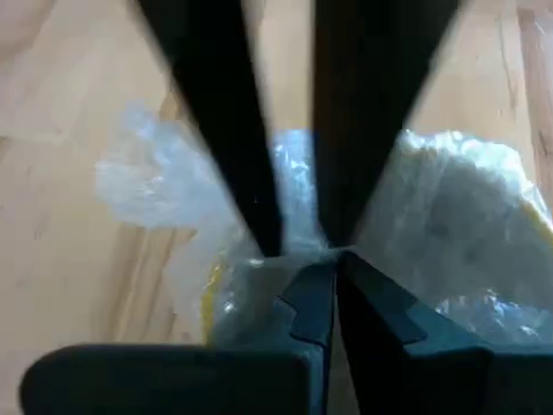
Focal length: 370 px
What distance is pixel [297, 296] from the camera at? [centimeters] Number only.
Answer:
7.4
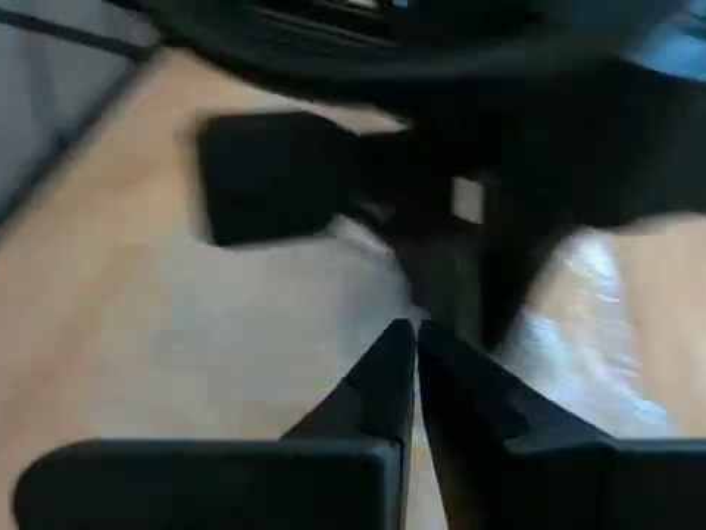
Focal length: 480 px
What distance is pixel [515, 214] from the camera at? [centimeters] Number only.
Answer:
13.1
